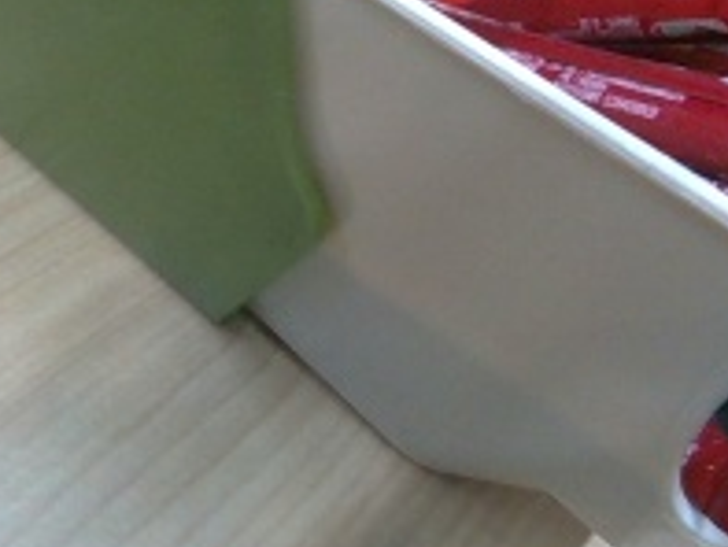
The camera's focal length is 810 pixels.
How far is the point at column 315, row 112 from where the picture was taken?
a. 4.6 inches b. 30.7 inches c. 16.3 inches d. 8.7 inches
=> a. 4.6 inches
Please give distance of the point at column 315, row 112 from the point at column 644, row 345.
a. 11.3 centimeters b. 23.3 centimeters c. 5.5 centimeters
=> c. 5.5 centimeters
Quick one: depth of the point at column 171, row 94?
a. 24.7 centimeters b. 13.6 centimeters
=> b. 13.6 centimeters
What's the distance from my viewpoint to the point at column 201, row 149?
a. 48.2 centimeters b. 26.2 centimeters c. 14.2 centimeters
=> c. 14.2 centimeters
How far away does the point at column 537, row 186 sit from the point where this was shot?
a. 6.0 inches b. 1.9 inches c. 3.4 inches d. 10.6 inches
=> c. 3.4 inches
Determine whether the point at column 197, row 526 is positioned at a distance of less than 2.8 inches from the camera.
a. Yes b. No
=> b. No
